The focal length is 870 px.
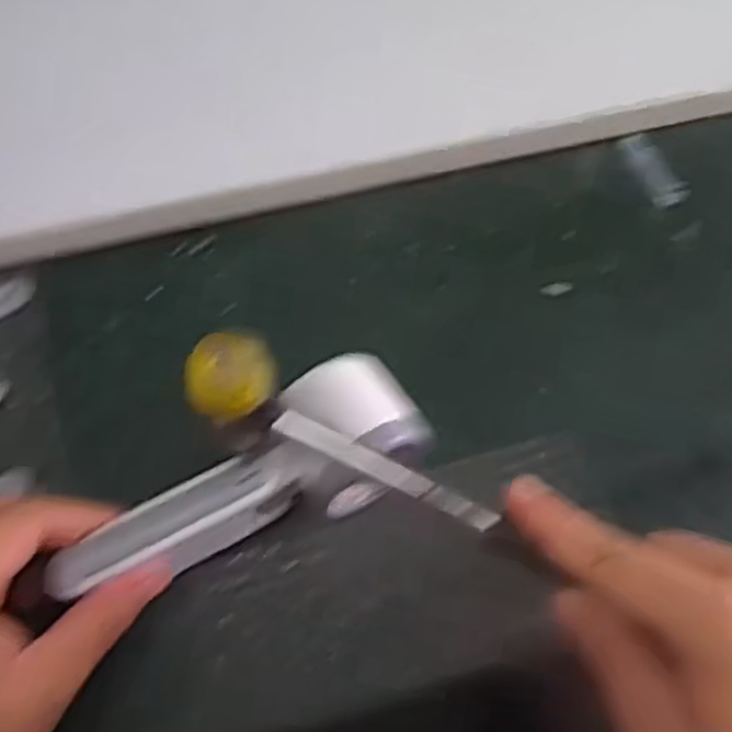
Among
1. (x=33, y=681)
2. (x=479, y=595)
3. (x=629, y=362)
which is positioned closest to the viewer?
(x=33, y=681)

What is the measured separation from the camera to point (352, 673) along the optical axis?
0.402 metres

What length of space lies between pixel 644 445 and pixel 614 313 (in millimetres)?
76

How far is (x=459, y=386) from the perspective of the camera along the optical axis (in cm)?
45.2

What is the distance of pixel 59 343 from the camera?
0.461 meters

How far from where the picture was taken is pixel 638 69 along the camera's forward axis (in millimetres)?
668

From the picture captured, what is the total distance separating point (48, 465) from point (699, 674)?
0.313 meters

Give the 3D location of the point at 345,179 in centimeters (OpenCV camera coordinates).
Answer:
(-1.1, -10.8, 49.8)

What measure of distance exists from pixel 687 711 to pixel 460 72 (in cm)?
51.8

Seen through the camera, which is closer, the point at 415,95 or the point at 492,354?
the point at 492,354

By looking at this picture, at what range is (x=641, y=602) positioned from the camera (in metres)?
0.287

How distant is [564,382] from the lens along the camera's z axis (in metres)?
0.456

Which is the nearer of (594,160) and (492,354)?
(492,354)

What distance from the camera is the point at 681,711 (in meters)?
0.275

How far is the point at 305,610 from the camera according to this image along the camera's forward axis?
16.02 inches

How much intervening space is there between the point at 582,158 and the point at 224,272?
0.740 ft

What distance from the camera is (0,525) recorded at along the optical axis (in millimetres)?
354

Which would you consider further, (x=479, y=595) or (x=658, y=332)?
(x=658, y=332)

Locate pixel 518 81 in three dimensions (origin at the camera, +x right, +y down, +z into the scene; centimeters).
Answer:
(12.2, -22.6, 67.5)

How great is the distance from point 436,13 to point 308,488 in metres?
0.419

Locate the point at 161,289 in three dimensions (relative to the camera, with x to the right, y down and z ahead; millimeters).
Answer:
(-110, -42, 476)

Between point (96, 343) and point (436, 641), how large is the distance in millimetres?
229

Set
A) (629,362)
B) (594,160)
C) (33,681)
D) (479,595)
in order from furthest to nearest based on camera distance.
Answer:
(594,160) > (629,362) > (479,595) > (33,681)
